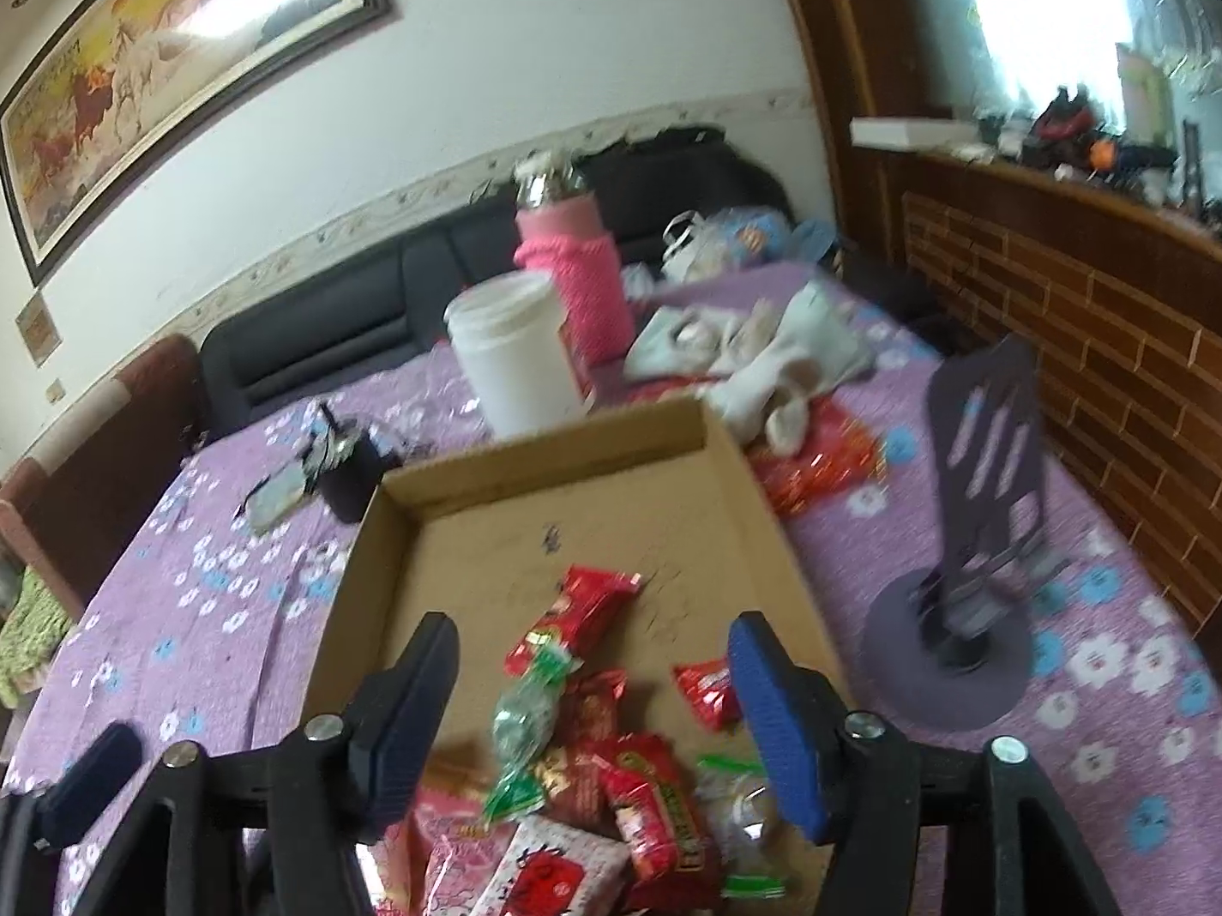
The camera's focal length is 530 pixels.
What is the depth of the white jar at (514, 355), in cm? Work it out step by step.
Real size ≈ 7.5 cm
Edge pixels: (463, 373), (564, 339)
Size in pixels = √((564 - 463)² + (373 - 339)²) = 107 px
Distance = focal length · real size / size in pixels = 530 · 7.5 / 107 = 37.1 cm
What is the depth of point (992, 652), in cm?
16.5
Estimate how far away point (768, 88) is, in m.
1.25
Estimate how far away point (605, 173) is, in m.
1.25
